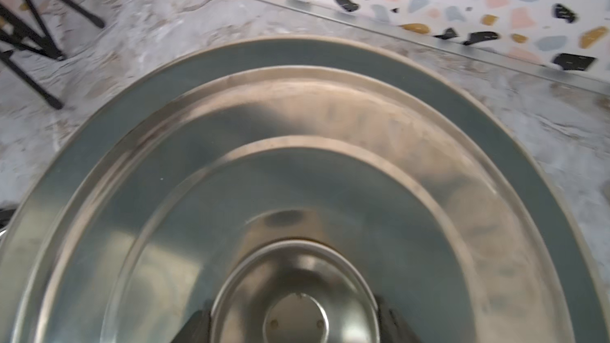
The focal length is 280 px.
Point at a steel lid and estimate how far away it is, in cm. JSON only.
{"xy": [242, 141], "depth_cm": 12.9}
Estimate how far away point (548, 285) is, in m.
0.111
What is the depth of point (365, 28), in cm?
51.8
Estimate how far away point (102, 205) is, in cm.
12.7
